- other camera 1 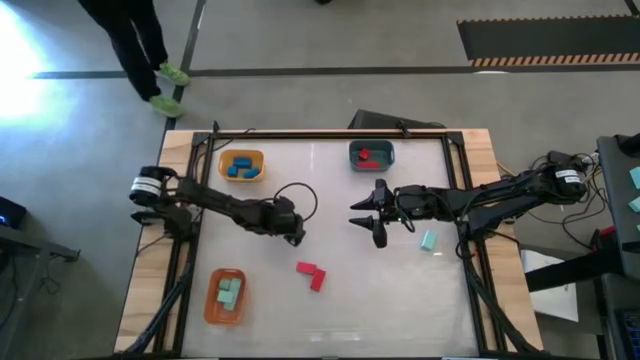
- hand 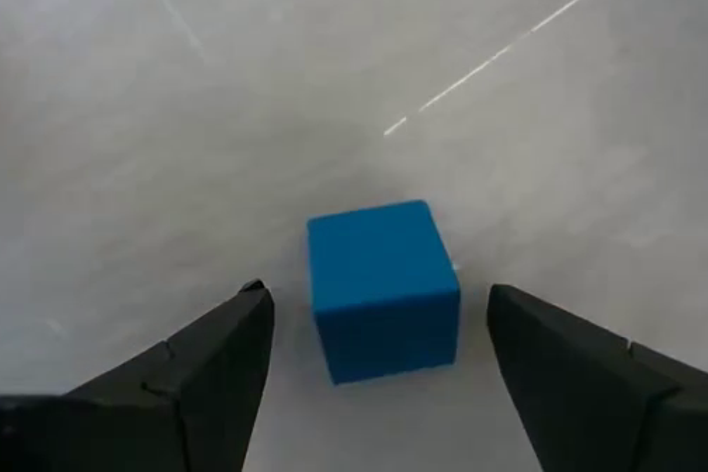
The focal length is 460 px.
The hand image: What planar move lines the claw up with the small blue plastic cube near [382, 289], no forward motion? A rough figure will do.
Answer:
1 mm to the left / 8 mm up
